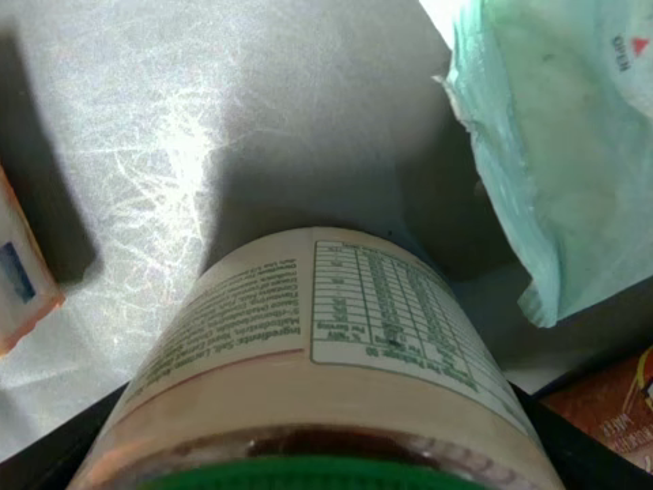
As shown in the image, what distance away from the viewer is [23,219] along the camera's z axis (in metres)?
0.090

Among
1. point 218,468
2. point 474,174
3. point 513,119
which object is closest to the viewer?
point 218,468

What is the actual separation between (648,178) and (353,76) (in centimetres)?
5.2

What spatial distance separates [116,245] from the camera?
0.097m

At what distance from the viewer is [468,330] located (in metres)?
0.082

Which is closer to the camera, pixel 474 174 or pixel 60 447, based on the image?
pixel 60 447

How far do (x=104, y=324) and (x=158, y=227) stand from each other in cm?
3.0

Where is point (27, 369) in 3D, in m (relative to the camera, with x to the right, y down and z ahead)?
(-0.076, 0.032, 0.109)

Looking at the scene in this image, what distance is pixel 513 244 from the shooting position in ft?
0.254

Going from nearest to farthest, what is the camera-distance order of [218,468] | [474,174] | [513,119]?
[218,468], [513,119], [474,174]

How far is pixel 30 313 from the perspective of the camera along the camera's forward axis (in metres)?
0.086

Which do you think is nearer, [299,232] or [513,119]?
[513,119]

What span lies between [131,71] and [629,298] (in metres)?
0.117

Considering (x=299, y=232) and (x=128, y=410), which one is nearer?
(x=128, y=410)

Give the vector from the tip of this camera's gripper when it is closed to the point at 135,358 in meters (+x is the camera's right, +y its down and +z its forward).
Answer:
(-0.044, -0.006, 0.013)

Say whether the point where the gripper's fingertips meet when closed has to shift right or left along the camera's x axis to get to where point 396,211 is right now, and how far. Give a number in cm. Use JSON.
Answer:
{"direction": "right", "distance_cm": 1.9}

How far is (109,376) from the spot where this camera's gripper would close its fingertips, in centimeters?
5.3

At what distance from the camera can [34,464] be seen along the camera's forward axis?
60mm

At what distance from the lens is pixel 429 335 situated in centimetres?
7.0

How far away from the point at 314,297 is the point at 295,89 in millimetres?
41

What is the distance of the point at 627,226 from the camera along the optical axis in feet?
0.236

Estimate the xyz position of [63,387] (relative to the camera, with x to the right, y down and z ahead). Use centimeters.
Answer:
(-6.8, 3.7, 11.1)

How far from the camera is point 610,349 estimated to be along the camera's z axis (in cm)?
10.6

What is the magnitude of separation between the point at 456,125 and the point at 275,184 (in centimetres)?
3.8

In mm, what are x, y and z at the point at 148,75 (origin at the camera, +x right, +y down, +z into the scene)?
(-35, -33, 84)

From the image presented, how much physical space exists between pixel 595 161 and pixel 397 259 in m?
0.038
